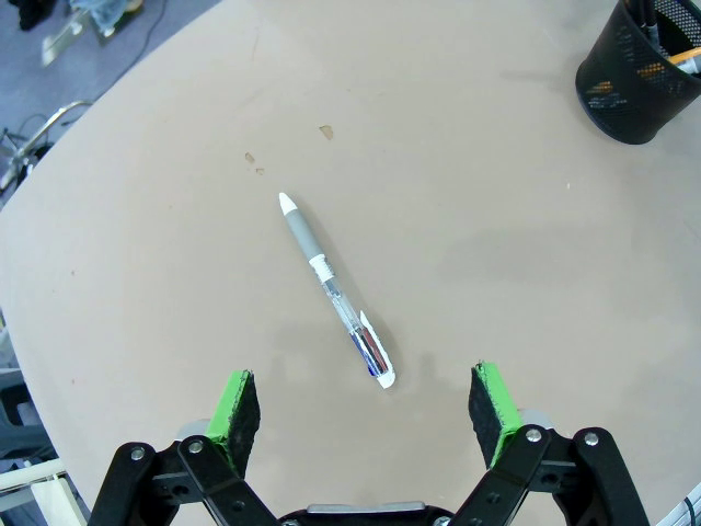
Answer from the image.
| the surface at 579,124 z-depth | 23.7 centimetres |
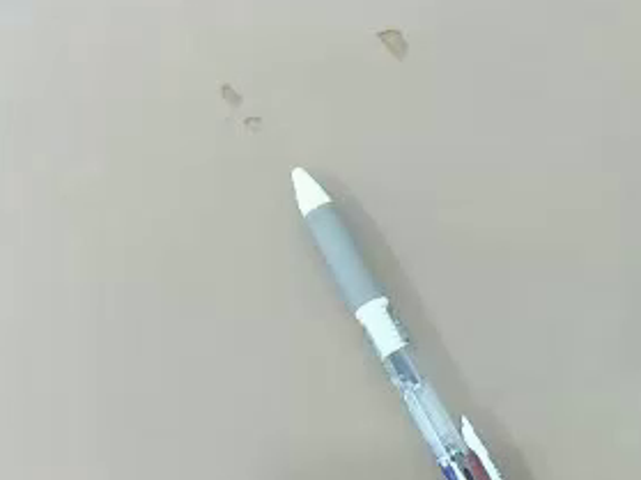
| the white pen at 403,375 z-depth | 23.8 centimetres |
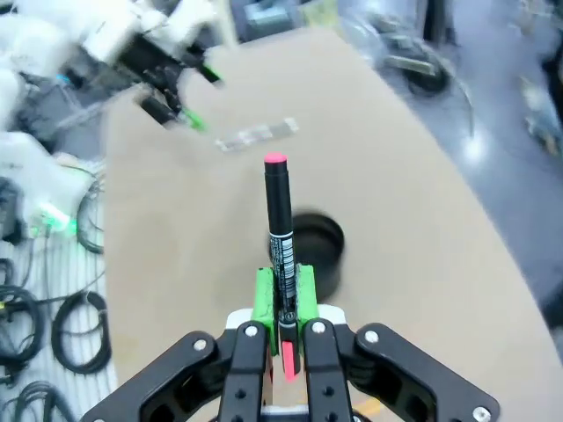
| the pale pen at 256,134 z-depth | 54.0 centimetres |
